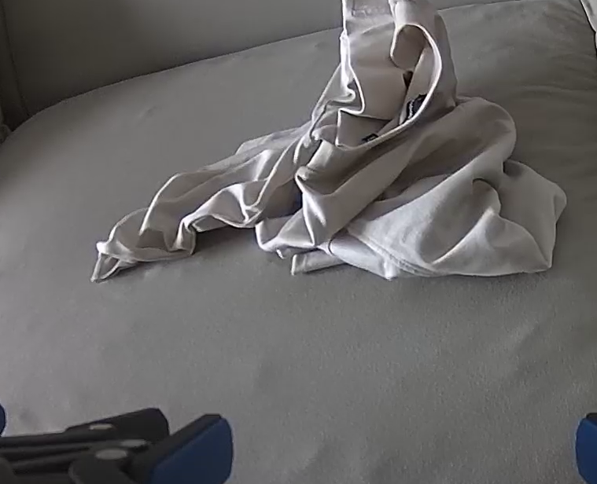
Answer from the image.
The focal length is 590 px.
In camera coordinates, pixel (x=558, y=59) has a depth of 48.1 cm.
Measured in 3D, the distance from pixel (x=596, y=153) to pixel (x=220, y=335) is 30.5 cm.
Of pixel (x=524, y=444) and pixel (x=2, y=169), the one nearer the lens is pixel (x=524, y=444).
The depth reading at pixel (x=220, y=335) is 36.8 cm.
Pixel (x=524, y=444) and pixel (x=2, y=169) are 74.6 cm apart.
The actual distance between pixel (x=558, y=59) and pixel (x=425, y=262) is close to 29.7 cm.
